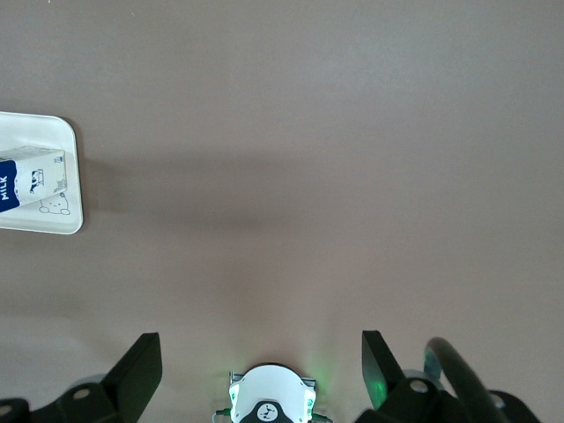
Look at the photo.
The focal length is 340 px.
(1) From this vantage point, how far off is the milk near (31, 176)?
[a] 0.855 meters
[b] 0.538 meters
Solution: b
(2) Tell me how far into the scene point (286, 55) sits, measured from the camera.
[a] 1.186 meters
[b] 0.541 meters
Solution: b
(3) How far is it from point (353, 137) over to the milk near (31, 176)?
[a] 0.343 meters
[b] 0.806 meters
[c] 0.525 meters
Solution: c
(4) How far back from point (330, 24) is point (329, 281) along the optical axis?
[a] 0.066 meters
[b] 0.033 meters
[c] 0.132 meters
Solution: c
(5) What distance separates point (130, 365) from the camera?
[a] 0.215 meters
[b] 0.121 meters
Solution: b
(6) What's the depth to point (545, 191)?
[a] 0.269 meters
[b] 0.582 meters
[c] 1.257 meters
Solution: b
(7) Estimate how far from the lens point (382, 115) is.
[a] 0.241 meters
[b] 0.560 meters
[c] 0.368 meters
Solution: b
